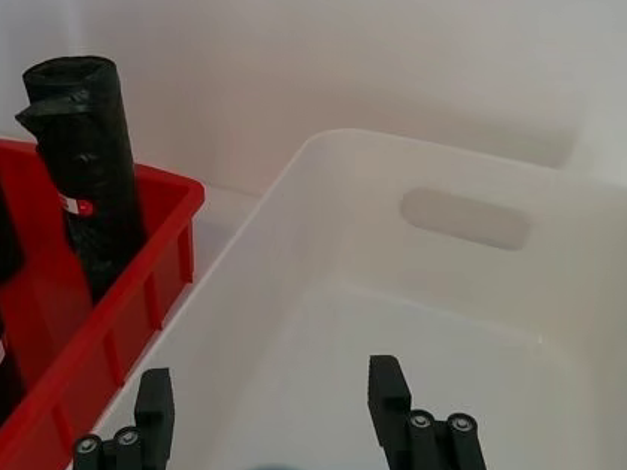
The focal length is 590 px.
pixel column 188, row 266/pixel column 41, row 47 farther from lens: Pixel column 41, row 47.
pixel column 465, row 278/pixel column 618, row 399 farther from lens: Pixel column 465, row 278.
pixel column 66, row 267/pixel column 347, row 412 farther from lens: Pixel column 66, row 267.
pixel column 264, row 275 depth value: 32 cm.
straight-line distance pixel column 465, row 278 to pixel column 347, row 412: 11 cm.
